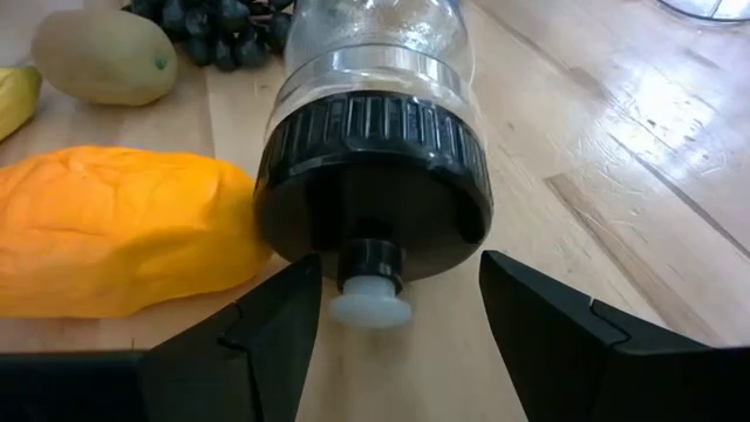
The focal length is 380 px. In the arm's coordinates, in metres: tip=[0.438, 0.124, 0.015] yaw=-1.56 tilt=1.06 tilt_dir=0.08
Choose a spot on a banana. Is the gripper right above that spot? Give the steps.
Banana: at (19, 77)
Spot straight below the gripper: (408, 276)
Offset right in the picture ~ -0.196 m
Offset up in the picture ~ 0.124 m
Picture right, in the arm's axes = (cos(yaw), sin(yaw)) = (cos(-1.56), sin(-1.56)) = (0.011, -1.000)
Picture up, in the arm's axes = (-sin(yaw), cos(yaw)) = (1.000, 0.011)
Move = offset right * picture right + offset up * picture up = -0.196 * (0.011, -1.000) + 0.124 * (1.000, 0.011) = (0.122, 0.197) m
New position = tip + move = (0.438, 0.124) + (0.122, 0.197) = (0.560, 0.321) m
Length of the move = sqrt(0.122**2 + 0.197**2) = 0.232 m
Lined up (within 0.02 m)? 0.232 >= 0.02, so no
